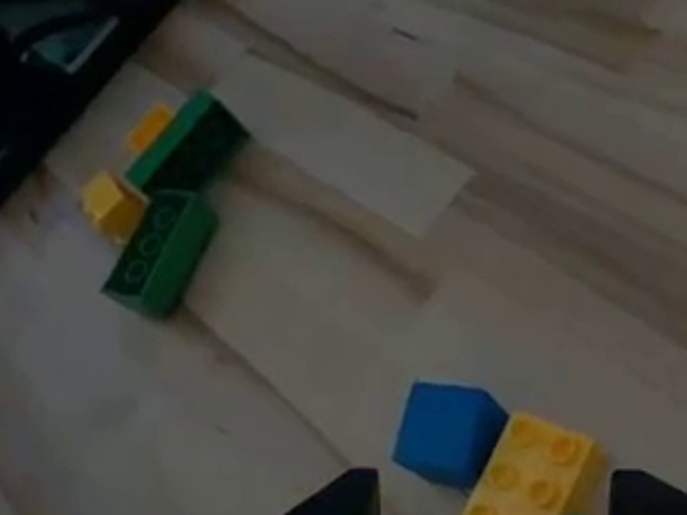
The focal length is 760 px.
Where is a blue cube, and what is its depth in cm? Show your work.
Pixel: (456, 418)
Edge pixels: (433, 481), (464, 389)
Span in pixels = √((464 − 433)² + (481 − 389)²) = 97 px
Actual span ≈ 3.4 cm
Depth = focal length × actual span / span in pixels = 760 × 3.4 / 97 = 26.6 cm
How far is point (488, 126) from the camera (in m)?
0.351
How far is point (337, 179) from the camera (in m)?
0.379
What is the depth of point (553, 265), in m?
0.307
